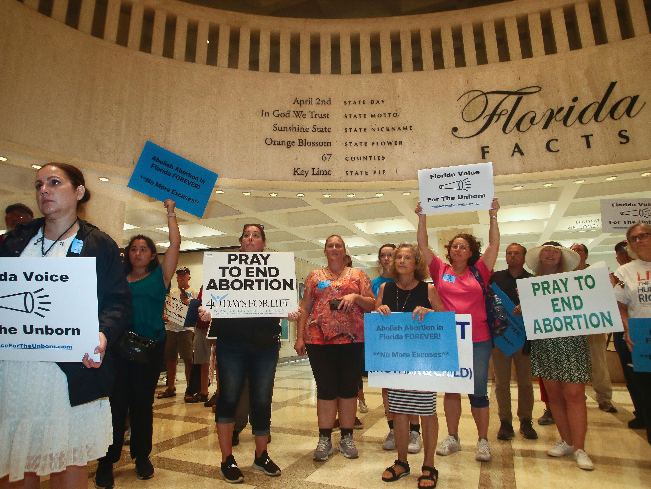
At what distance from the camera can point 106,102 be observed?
450 cm

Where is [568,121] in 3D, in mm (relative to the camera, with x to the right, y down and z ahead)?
(3027, -1538, 4775)

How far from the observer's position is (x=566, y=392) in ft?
8.17

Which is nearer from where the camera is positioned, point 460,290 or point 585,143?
point 460,290

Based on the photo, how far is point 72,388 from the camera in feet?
4.15

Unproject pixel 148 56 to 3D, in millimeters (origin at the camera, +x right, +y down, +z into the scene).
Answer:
(-2275, -2417, 4817)

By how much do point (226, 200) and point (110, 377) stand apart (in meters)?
4.92

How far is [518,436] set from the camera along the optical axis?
10.3 feet

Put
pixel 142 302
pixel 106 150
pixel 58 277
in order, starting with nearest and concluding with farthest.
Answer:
pixel 58 277, pixel 142 302, pixel 106 150

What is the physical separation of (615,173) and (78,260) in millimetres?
5909

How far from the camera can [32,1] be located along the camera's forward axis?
417 centimetres

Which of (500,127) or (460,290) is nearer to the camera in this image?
(460,290)

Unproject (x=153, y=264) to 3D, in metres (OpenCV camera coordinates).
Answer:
(-1.22, 0.14, 2.65)

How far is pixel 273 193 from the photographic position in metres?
5.43

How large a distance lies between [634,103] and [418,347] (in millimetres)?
4585

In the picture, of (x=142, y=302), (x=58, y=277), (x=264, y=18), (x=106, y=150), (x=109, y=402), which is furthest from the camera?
(x=264, y=18)

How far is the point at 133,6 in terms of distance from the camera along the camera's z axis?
4.96 metres

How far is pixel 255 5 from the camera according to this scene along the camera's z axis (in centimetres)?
655

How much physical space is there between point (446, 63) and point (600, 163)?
7.66 feet

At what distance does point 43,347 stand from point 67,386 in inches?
6.1

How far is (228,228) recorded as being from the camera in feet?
28.4

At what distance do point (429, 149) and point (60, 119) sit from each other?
4.41 metres

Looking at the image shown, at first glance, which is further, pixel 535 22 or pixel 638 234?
pixel 535 22
